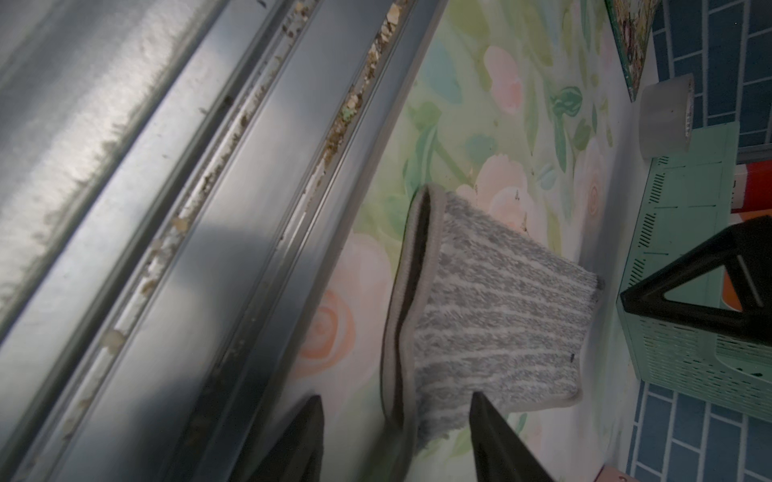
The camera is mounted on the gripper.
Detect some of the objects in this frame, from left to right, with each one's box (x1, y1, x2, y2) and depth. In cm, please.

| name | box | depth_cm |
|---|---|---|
| metal window frame | [16, 0, 446, 481] | 8.6 |
| gray striped cloth | [381, 184, 603, 480] | 14.8 |
| white tape roll | [639, 74, 694, 159] | 35.5 |

